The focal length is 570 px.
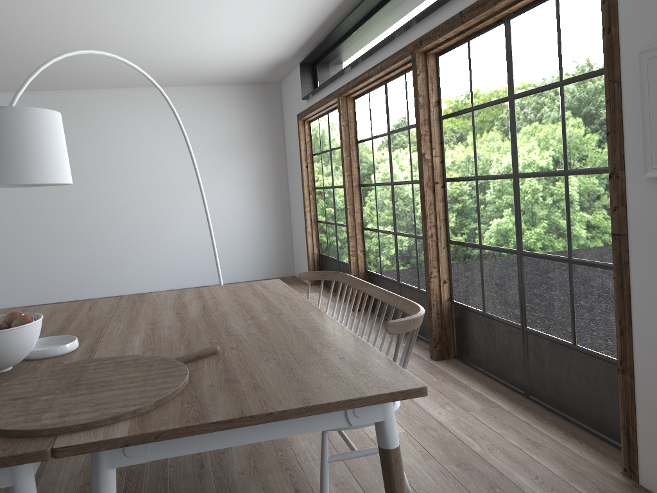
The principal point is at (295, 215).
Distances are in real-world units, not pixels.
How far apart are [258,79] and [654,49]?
6295mm

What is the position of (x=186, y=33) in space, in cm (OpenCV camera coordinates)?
(-105, -174, 542)

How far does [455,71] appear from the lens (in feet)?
12.2

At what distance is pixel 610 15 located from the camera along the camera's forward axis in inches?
87.9

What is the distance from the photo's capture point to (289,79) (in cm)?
773

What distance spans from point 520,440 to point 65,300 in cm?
650

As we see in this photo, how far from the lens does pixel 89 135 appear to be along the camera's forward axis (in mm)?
7699

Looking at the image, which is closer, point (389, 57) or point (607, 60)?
point (607, 60)

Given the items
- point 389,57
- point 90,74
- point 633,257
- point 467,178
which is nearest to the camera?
point 633,257

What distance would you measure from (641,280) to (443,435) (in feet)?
4.04

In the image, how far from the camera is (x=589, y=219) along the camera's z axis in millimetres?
2644

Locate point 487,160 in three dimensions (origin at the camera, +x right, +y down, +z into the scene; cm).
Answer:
(116, -33, 343)

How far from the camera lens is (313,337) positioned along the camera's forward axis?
6.77ft

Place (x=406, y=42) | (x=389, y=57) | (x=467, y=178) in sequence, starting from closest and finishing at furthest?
(x=467, y=178) < (x=406, y=42) < (x=389, y=57)

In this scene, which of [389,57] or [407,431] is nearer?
[407,431]

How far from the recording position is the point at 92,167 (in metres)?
7.72

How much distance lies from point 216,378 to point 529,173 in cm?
213

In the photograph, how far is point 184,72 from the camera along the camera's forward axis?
7131 mm

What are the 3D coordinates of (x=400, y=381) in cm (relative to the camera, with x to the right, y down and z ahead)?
(29, 45, 155)

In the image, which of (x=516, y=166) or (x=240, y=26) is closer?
(x=516, y=166)

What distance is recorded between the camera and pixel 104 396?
156 cm

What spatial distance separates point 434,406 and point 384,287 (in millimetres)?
2092

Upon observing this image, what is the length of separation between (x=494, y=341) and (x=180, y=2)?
345cm
